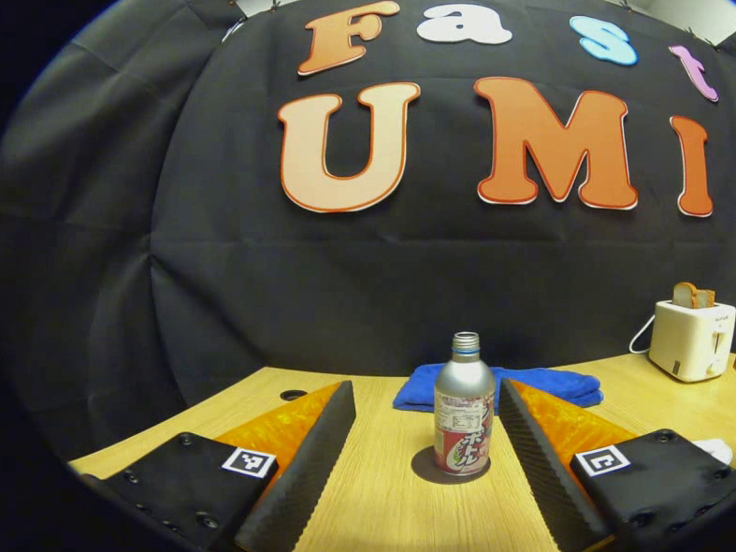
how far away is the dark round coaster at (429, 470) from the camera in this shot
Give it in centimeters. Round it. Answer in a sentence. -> The camera sees the dark round coaster at (429, 470) at a depth of 26 centimetres.
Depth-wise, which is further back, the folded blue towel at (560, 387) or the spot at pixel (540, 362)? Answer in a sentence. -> From the camera's viewpoint, the farther of the folded blue towel at (560, 387) and the spot at pixel (540, 362) is the spot at pixel (540, 362).
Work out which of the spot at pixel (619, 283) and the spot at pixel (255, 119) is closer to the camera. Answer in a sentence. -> The spot at pixel (619, 283) and the spot at pixel (255, 119) differ in depth, and the closer of them is the spot at pixel (619, 283).
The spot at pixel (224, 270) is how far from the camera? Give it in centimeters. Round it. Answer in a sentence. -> Seen from the camera, the spot at pixel (224, 270) lies at a depth of 59 centimetres.
